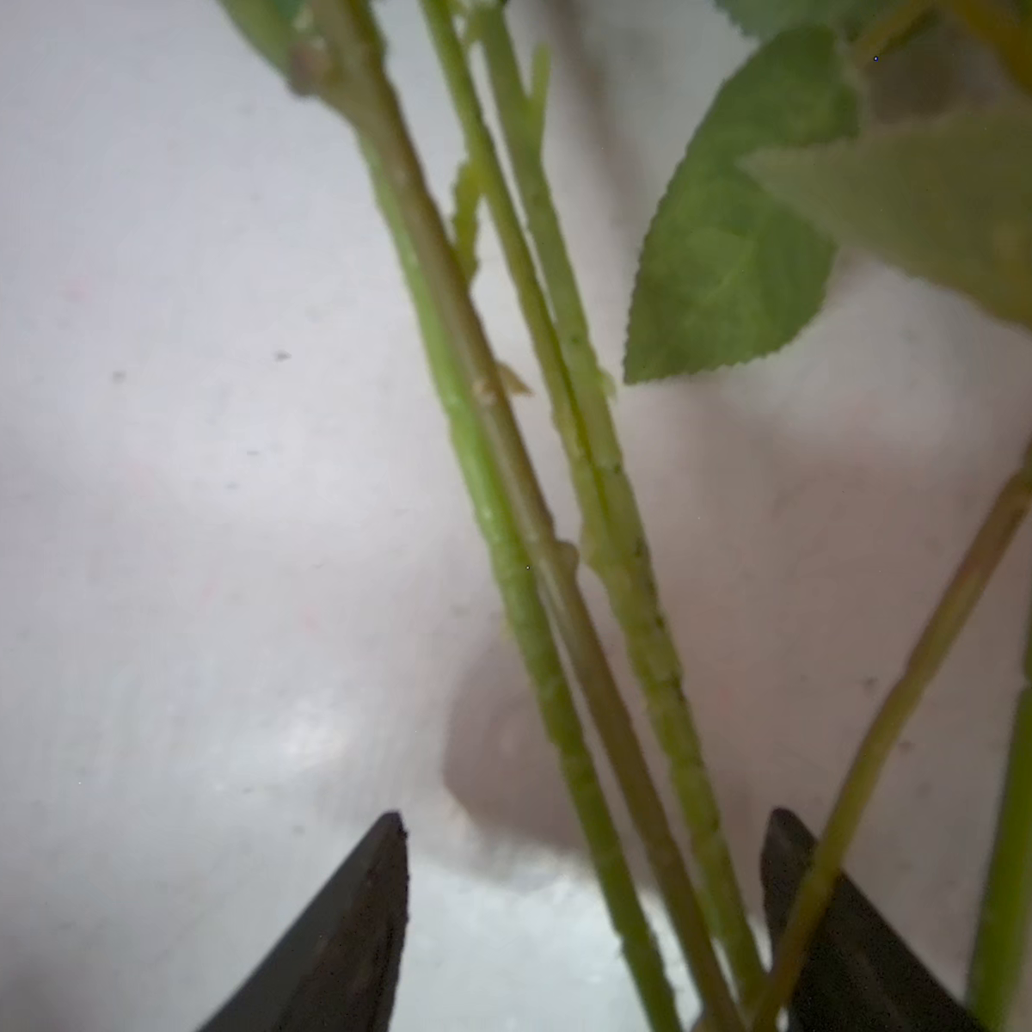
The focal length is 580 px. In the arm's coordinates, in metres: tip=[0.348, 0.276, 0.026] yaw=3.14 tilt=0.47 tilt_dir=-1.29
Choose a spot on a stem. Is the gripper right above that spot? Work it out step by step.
Stem: at (845, 826)
Spot straight below the gripper: (594, 803)
Offset right in the picture ≈ 0.045 m
Offset up in the picture ≈ -0.001 m
Picture right, in the arm's axes = (cos(yaw), sin(yaw)) = (cos(3.14), sin(3.14)) = (-1.000, 0.002)
Picture up, in the arm's axes = (-sin(yaw), cos(yaw)) = (-0.002, -1.000)
Move = offset right × picture right + offset up × picture up = 0.045 × (-1.000, 0.002) + (-0.001) × (-0.002, -1.000) = (-0.045, 0.001) m
Target = tip + move = (0.348, 0.276) + (-0.045, 0.001) = (0.303, 0.277) m
Distance to move = √((-0.045)² + 0.001²) = 0.045 m
Lined up (within 0.02 m)? 0.045 ≥ 0.02, so no
